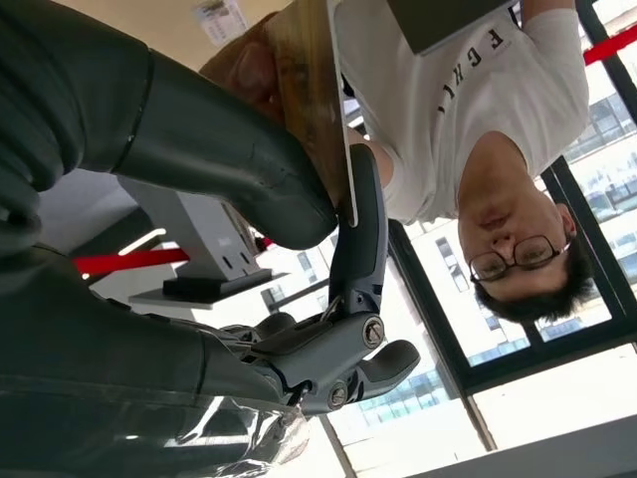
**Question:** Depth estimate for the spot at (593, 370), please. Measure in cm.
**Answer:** 338.8 cm

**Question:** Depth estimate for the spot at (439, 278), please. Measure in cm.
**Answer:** 374.4 cm

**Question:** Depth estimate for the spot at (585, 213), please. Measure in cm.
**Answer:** 327.4 cm

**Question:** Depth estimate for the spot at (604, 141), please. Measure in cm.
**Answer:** 323.6 cm

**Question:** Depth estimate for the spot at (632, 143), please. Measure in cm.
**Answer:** 317.8 cm

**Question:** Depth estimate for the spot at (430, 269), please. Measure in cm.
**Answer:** 377.1 cm

